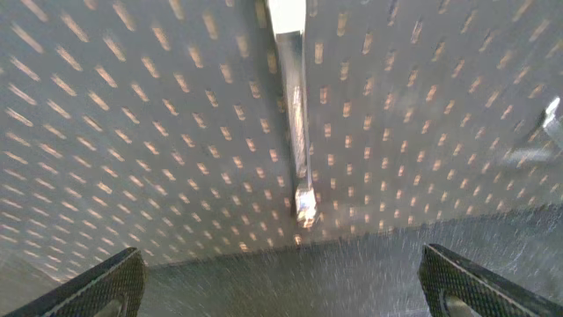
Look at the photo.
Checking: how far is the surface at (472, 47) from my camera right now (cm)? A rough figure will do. I'd say 16 cm.
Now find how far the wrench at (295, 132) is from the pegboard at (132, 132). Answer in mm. About 106 mm, straight-line.
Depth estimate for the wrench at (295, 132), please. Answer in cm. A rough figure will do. About 19 cm.
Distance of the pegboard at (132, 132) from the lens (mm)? 184 mm.
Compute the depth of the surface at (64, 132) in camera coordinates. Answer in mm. Somewhere near 182 mm.
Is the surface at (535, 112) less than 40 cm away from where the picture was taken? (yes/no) yes
